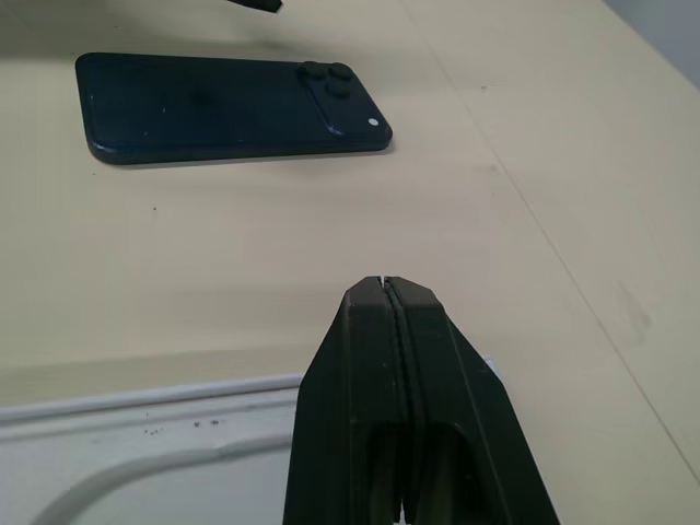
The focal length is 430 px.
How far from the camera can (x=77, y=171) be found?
191mm

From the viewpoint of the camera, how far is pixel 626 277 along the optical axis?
0.259 meters

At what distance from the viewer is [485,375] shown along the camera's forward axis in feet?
0.220

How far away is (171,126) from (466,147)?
19.0cm

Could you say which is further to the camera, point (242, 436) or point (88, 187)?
point (88, 187)

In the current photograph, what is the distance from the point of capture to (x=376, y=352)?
67 millimetres

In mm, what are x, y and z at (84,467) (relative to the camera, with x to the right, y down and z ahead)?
(-74, 59, 121)

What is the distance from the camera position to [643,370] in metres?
0.217

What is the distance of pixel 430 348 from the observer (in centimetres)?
6.8

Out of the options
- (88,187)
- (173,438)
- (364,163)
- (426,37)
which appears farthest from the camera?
(426,37)

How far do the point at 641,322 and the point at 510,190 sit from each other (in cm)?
10.7

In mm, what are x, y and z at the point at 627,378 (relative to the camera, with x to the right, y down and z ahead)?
(139, 58, 210)

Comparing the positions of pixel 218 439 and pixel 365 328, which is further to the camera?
pixel 218 439

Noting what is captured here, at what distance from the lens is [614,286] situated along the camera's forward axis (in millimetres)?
251

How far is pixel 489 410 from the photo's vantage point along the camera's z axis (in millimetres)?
62

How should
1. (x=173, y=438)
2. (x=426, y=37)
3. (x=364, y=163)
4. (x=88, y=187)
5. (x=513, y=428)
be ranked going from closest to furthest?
1. (x=513, y=428)
2. (x=173, y=438)
3. (x=88, y=187)
4. (x=364, y=163)
5. (x=426, y=37)

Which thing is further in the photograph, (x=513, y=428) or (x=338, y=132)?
(x=338, y=132)

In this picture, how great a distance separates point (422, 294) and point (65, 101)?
0.223 m

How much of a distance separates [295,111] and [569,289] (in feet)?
0.600

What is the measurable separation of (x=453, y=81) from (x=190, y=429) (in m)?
0.315

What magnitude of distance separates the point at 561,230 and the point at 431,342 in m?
0.236

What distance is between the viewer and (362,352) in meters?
0.067

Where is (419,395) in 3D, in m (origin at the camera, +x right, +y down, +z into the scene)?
(0.011, 0.019, 0.061)
